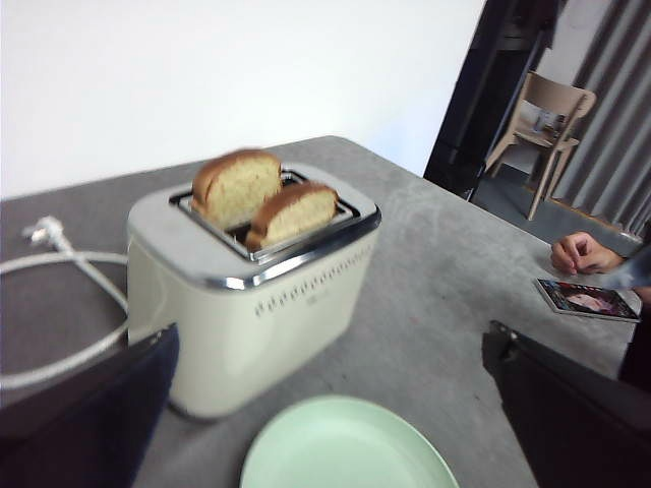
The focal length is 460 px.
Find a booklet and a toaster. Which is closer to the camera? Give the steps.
Booklet: at (588, 299), depth ~ 78.5 cm
Toaster: at (254, 305), depth ~ 38.0 cm
Comparison: 38.0 < 78.5
Closer to the camera: toaster
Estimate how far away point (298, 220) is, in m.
0.421
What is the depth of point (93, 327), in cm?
52.4
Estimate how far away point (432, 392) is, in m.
0.551
